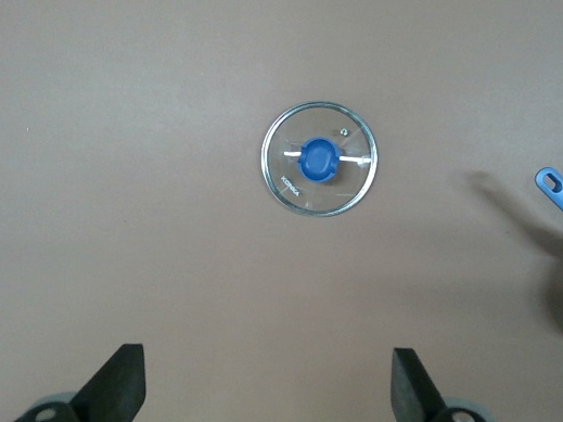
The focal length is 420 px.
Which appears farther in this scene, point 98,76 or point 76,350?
point 76,350

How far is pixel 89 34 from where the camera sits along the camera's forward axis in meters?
0.640

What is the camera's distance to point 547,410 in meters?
0.653

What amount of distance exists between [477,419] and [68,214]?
692mm

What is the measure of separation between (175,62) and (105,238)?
11.60 inches

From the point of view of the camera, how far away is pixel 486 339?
25.56 inches

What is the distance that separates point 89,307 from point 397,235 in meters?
0.508

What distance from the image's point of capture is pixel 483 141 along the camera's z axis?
0.616 meters

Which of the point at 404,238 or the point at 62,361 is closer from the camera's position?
the point at 404,238

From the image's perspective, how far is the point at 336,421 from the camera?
0.682 metres

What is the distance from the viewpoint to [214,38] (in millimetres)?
627

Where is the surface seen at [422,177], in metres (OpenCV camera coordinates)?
(0.213, -0.051, 0.629)

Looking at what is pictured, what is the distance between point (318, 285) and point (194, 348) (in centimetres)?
22.8

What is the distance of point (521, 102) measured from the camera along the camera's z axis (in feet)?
1.986

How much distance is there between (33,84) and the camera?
2.148ft

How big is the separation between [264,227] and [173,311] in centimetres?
20.4

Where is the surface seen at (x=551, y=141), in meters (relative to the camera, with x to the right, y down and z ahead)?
(0.402, -0.103, 0.609)

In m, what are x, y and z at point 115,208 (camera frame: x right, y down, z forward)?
(-0.261, -0.003, 0.669)

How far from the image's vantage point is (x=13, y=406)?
28.40 inches

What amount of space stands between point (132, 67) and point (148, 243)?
0.886ft

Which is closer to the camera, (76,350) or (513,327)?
(513,327)
